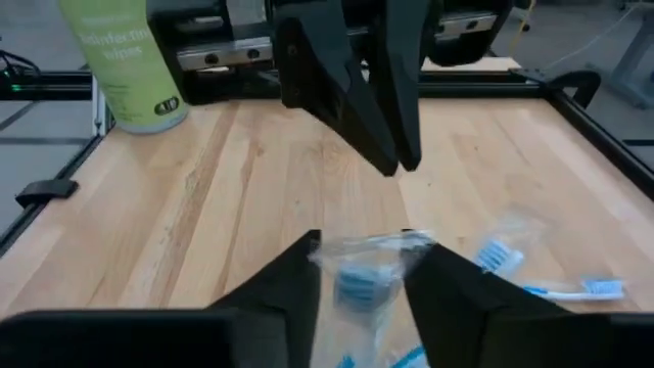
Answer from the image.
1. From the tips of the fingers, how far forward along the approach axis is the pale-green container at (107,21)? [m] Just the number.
0.327
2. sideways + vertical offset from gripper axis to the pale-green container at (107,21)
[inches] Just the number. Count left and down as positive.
[+10.6, -4.0]
